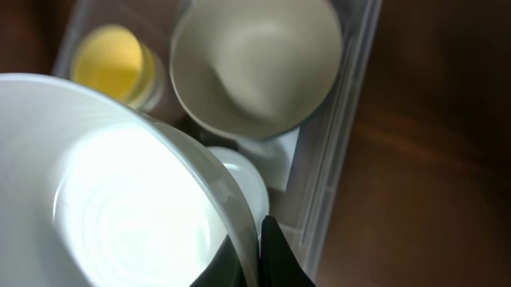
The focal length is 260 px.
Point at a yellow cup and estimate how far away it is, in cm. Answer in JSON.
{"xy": [112, 63], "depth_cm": 25.1}
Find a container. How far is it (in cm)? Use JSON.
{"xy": [311, 150], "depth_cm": 32.0}
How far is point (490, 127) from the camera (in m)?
0.28
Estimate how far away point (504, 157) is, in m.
0.28
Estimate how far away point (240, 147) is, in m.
0.34
